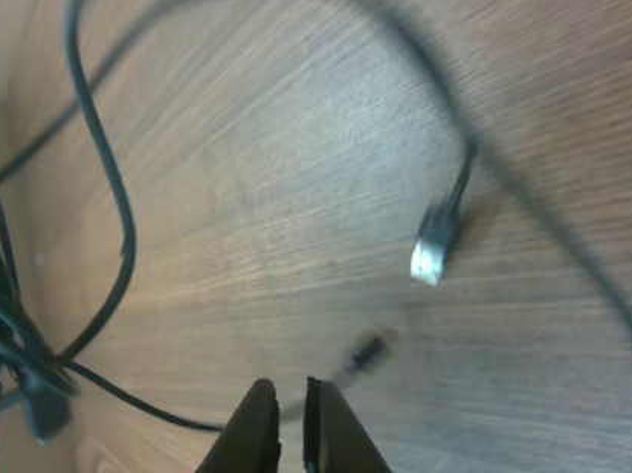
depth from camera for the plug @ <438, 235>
0.198 m
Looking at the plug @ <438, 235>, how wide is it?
0.016 m
